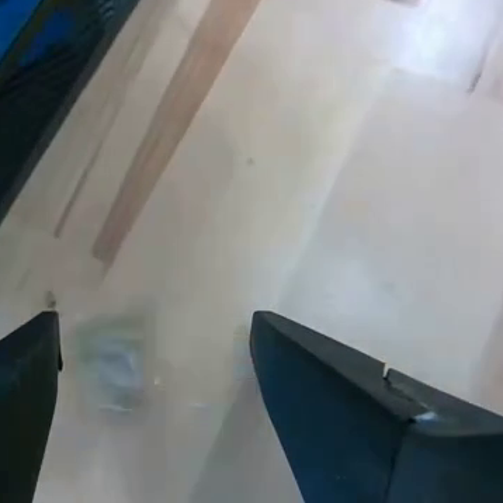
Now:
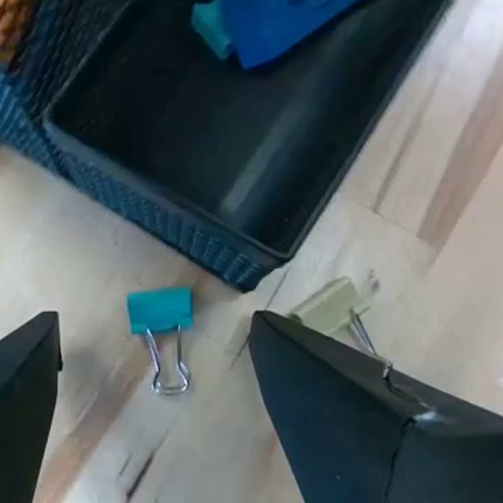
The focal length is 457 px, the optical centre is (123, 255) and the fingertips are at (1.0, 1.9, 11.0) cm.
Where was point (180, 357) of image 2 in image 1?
out of view
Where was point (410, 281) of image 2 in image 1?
[84, 297]
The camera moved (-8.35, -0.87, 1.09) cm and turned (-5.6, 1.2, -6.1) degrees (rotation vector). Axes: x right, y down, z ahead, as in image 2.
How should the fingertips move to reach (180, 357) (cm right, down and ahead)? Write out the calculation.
Match in image 1: out of view, so can't triangulate
Depth ≈ 11.1 cm
Right of the camera = (x - centre x) · depth / focal length = (180 - 123) · 11.1 / 457 = 1.4 cm
Down from the camera = (y - centre y) · depth / focal length = (357 - 255) · 11.1 / 457 = 2.5 cm
From the fingertips = (right, down, depth) - fingertips = (1.4, 2.5, 11.1) - (1.0, 1.9, 11.0) = (0.4, 0.6, 0.1) cm
Between the fingers? yes
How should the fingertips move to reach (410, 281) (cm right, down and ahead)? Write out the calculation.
Match in image 1: (84, 297)
Lens distortion: small
Without the rotation = (84, 297) rotated by (5.6, -1.2, 6.1) degrees = (73, 247)
Parallax in x = 73 - 410 = -337 px
Pixels from centre = 73 - 123 = -50 px
Depth = (focal length · move right - pixels from centre · move ahead) / parallax = (457 · (-8.35) - (-50) · 1.09) / (-337) = (-3815.95 - (-54.5)) / (-337) = -3761.45 / (-337) = 11.2 cm
Right of the camera = (x - centre x) · depth / focal length = (410 - 123) · 11.2 / 457 = 7.0 cm
Down from the camera = (y - centre y) · depth / focal length = (281 - 255) · 11.2 / 457 = 0.6 cm
From the fingertips = (right, down, depth) - fingertips = (7.0, 0.6, 11.2) - (1.0, 1.9, 11.0) = (6.0, -1.3, 0.2) cm
Between the fingers? no
